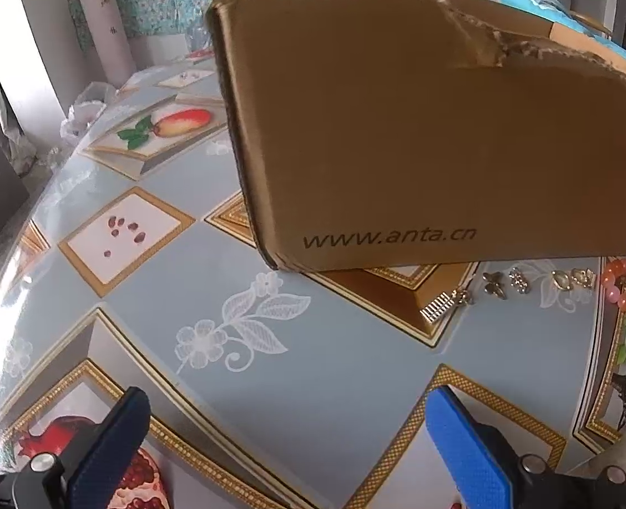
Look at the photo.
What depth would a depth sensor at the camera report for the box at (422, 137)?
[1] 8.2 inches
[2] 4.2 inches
2
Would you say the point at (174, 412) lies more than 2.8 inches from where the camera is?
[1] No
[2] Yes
2
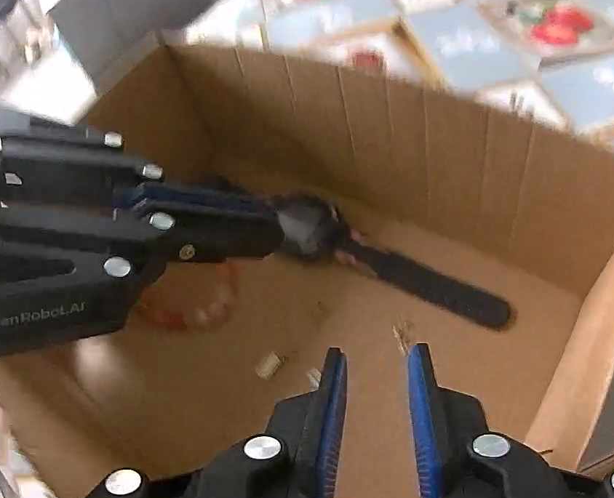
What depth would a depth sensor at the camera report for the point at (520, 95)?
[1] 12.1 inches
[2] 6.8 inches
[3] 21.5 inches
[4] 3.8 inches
1
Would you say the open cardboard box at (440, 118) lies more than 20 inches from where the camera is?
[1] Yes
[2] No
2
